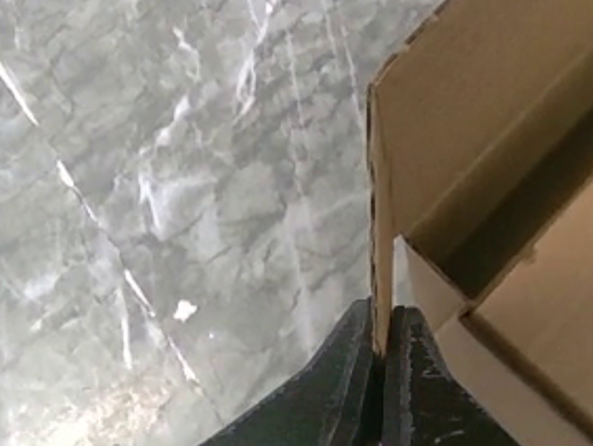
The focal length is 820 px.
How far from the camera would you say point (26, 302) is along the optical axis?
25.9 centimetres

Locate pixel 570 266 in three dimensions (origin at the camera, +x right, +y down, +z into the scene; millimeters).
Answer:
(55, 9, 159)

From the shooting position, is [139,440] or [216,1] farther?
[216,1]

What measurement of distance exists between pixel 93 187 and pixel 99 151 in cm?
1.2

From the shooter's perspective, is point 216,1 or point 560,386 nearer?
point 560,386

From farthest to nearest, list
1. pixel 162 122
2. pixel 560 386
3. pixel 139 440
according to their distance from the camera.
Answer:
pixel 162 122, pixel 139 440, pixel 560 386

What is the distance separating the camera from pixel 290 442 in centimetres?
8.5

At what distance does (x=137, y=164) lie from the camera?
269 millimetres

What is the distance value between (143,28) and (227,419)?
130mm

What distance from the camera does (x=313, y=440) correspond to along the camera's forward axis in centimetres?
8.5

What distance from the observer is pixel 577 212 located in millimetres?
161

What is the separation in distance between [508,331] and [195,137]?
0.145 metres

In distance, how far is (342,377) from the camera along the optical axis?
4.14 inches

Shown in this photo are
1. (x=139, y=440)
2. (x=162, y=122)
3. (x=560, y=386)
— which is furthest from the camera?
(x=162, y=122)

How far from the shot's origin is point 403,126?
0.421 feet

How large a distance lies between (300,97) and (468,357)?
133mm

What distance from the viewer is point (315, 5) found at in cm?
28.3

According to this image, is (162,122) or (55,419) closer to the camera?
(55,419)

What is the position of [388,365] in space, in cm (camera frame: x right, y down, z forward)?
(1.3, 1.9, 11.1)

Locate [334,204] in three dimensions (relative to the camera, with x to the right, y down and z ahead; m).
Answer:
(0.013, -0.006, 0.267)

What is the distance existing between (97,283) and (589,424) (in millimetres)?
160

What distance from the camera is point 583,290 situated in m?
0.158
